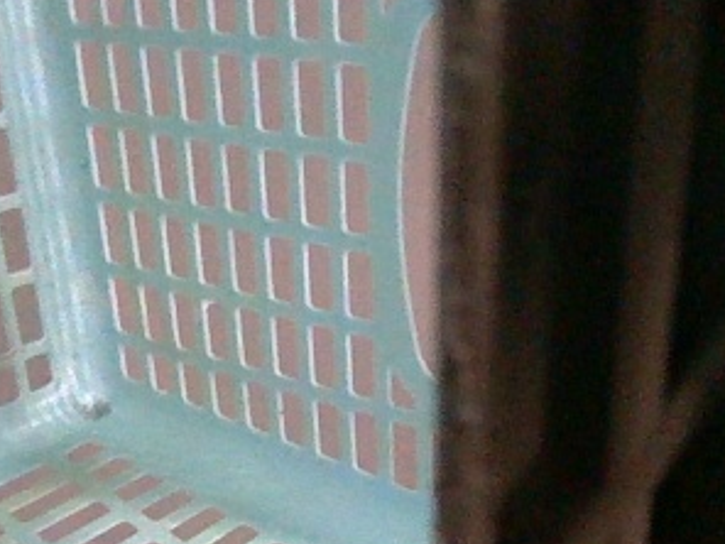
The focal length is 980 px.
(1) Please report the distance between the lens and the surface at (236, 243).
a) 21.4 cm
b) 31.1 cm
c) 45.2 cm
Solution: b) 31.1 cm
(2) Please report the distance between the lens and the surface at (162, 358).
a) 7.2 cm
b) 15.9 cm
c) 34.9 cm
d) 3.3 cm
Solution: c) 34.9 cm
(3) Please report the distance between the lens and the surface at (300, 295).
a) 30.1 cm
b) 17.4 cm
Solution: a) 30.1 cm
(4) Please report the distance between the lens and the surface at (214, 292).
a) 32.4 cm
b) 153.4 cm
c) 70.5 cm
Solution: a) 32.4 cm
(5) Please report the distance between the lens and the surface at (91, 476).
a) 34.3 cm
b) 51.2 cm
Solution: a) 34.3 cm
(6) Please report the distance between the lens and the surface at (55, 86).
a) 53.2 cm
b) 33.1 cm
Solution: b) 33.1 cm
